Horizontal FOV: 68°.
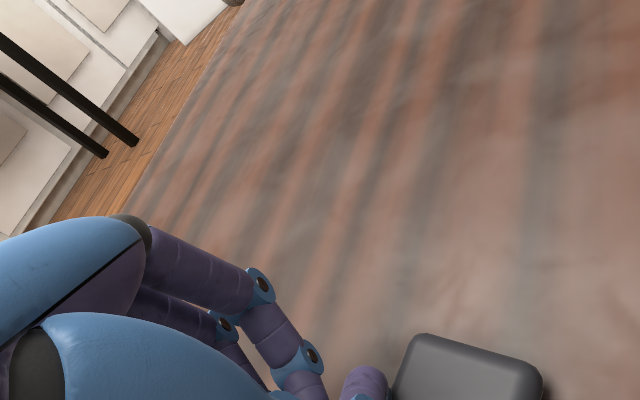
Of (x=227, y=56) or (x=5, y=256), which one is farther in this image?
(x=227, y=56)

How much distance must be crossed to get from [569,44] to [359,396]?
198mm

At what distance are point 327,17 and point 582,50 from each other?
0.867 ft

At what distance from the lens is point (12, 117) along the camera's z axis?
7.163 feet

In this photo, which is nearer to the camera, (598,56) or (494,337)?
(494,337)

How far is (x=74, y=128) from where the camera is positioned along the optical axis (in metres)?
2.242

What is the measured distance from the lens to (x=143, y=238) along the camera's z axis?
13.0 cm

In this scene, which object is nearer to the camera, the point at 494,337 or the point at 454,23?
the point at 494,337

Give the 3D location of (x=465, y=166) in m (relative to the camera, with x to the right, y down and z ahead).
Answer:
(0.071, -0.016, 0.229)

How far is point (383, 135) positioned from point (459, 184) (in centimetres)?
7.2

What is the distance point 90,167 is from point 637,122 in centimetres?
258.4

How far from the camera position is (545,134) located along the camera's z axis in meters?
0.211

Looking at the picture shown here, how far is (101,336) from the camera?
0.081m

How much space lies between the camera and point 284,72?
429mm

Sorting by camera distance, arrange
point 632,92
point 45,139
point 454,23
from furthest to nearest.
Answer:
point 45,139 > point 454,23 > point 632,92

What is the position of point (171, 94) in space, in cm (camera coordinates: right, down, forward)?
(-71.3, -50.7, 227.0)

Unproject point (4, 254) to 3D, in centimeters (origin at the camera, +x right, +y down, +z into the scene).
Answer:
(-5.9, 1.0, 8.8)

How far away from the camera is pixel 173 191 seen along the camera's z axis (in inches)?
16.90

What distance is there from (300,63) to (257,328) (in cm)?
30.2

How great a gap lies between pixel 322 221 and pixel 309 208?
1.8cm

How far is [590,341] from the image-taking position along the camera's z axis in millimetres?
153

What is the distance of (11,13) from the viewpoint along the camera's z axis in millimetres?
2221

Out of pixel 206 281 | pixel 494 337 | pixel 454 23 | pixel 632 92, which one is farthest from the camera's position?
pixel 454 23
